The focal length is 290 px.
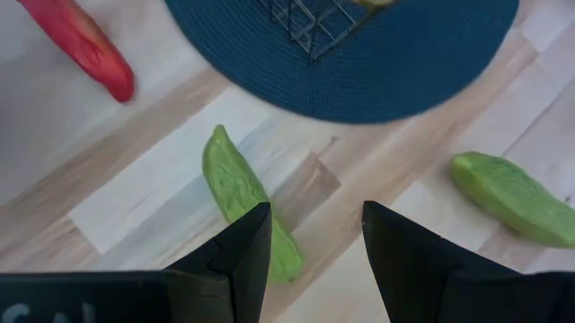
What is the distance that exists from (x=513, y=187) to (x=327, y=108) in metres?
0.170

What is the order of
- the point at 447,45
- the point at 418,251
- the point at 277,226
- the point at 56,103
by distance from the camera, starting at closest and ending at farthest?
the point at 418,251 < the point at 277,226 < the point at 56,103 < the point at 447,45

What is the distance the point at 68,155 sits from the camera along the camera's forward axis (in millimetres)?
235

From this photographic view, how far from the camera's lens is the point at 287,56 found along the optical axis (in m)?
0.271

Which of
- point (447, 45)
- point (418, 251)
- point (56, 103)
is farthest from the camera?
point (447, 45)

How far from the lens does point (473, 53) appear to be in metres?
0.296

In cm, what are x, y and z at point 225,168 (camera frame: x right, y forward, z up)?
(-4.7, 21.4, -0.3)

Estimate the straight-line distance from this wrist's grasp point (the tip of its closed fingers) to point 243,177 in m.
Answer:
0.115

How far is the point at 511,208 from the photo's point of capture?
241 mm

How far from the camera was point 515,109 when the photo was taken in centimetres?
29.6

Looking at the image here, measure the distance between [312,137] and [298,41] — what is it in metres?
0.092

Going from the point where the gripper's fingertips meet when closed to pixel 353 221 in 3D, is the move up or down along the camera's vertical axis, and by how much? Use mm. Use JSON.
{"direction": "down", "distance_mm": 31}

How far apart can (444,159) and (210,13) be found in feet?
0.849

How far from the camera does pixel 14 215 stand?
8.80 inches

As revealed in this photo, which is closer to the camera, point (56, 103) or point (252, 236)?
point (252, 236)

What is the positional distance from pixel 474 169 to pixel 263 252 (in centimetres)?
22.8

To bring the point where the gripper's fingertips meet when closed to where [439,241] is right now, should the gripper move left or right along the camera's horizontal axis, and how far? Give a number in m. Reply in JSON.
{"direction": "right", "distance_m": 0.027}

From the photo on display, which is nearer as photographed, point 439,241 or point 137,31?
point 439,241

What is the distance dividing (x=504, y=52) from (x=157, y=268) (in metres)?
0.396

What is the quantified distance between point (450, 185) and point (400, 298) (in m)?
0.234

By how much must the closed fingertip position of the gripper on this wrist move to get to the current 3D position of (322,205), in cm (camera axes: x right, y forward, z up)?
(1.9, 14.7, -1.7)

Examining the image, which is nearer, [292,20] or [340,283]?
[340,283]

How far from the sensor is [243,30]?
0.883 feet

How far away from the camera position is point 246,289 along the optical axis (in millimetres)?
70

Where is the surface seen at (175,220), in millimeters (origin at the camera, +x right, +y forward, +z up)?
(-94, 238, -46)

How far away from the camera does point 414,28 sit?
292mm

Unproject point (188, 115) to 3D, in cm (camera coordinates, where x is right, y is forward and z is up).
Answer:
(-8.9, 25.3, 4.3)
